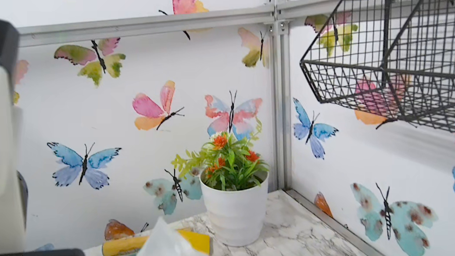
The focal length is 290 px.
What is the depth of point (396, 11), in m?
0.396
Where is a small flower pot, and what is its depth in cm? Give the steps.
Location: (234, 208)
Endpoints: (208, 214), (265, 208)
Size in the image = √((265 - 208)² + (214 - 208)²) = 57 px
Actual size ≈ 10.3 cm
Depth = focal length · actual size / size in the image = 290 · 10.3 / 57 = 52.4 cm
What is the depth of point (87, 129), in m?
0.604
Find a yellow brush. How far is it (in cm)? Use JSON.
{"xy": [120, 246], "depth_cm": 54.5}
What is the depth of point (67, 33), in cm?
51.8
